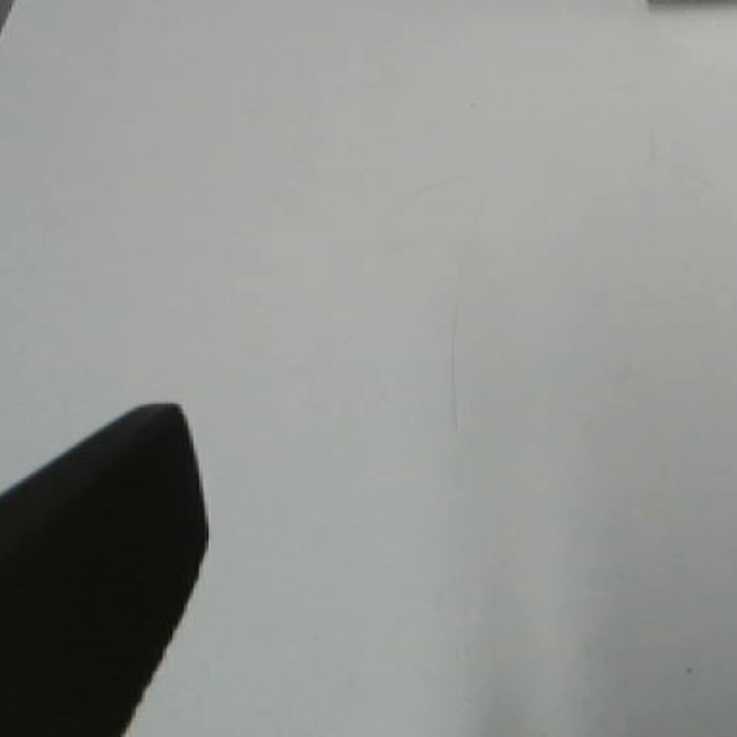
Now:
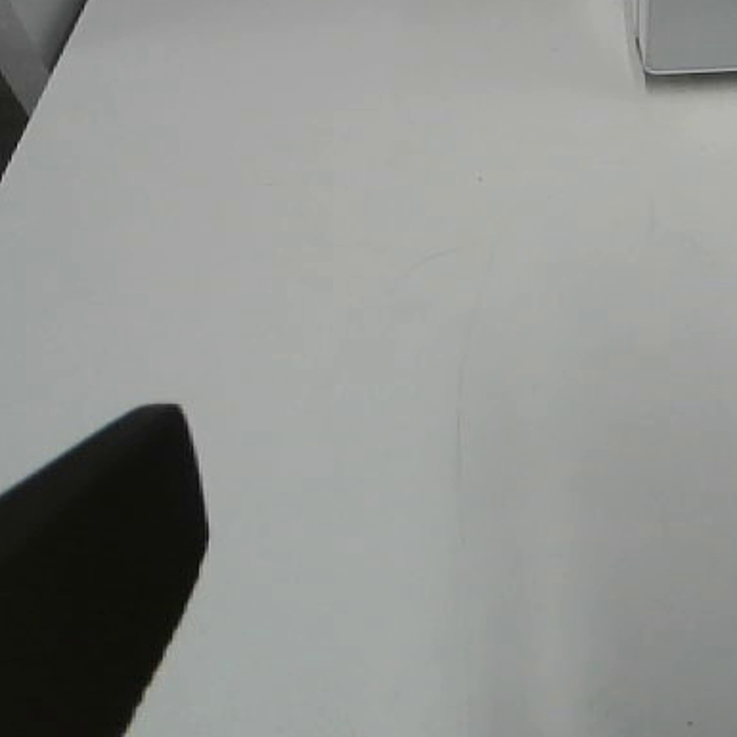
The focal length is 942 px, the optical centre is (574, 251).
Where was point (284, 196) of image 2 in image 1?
[266, 122]
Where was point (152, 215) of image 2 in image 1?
[128, 142]
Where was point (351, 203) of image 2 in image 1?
[336, 131]
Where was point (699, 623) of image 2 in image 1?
[696, 570]
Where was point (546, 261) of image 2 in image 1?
[541, 193]
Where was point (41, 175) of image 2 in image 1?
[10, 98]
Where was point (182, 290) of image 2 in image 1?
[162, 222]
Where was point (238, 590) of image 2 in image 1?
[227, 536]
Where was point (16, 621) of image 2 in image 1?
on the gripper
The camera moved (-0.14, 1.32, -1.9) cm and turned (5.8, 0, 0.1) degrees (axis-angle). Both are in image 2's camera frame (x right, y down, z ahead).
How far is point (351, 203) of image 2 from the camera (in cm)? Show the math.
In image 1: (336, 131)
Lens distortion: small
With the camera's turn undone = (336, 131) rotated by (-5.8, 0, -0.1) degrees = (338, 227)
Parallax in y = 227 − 203 = 24 px
Pixels from centre = 227 − 251 = -24 px
Depth = (focal length × move down − pixels from centre × move ahead) / parallax = (942 × 1.32 − (-24) × (-1.9)) / 24 = (1243.44 − 45.6) / 24 = 1197.84 / 24 = 49.9 cm
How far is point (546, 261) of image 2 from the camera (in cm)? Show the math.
In image 1: (541, 193)
Lens distortion: small
With the camera's turn undone = (541, 193) rotated by (-5.8, 0, -0.1) degrees = (541, 289)
Parallax in y = 289 − 261 = 28 px
Pixels from centre = 289 − 251 = 38 px
Depth = (focal length × move down − pixels from centre × move ahead) / parallax = (942 × 1.32 − 38 × (-1.9)) / 28 = (1243.44 − (-72.2)) / 28 = 1315.64 / 28 = 47.0 cm
